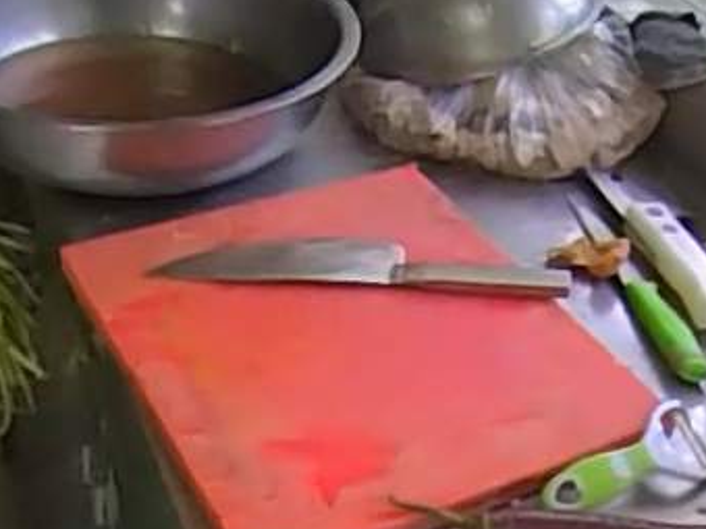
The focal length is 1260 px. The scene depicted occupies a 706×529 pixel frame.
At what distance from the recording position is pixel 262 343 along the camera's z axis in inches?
39.24

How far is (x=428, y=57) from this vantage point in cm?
136.3

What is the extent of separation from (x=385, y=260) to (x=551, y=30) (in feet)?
1.169

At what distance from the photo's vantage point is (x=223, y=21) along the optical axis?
54.63 inches

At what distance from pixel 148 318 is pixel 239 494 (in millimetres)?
205

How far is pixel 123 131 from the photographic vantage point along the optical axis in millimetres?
1088

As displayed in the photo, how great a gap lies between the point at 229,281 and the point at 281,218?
0.101 m

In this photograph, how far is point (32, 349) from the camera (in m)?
1.348

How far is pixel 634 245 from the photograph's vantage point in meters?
1.110

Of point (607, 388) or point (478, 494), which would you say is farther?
point (607, 388)

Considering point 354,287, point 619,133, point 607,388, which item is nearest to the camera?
point 607,388

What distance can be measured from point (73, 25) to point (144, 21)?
0.076 metres

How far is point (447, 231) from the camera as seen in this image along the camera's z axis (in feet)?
3.722

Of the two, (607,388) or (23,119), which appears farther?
(23,119)

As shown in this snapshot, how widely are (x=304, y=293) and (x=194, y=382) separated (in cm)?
15.0

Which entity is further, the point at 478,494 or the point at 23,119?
the point at 23,119

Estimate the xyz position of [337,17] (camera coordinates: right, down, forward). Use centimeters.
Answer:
(-1.6, -25.3, 129.4)

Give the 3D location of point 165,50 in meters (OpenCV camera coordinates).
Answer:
(-0.205, -0.234, 1.388)

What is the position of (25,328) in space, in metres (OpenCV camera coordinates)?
(-0.345, 0.068, 1.344)

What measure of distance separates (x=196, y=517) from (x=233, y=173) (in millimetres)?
422

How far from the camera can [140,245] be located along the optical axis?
1.102 m

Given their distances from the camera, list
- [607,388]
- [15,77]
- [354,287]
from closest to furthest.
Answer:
1. [607,388]
2. [354,287]
3. [15,77]

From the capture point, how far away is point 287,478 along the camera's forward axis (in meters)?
0.862
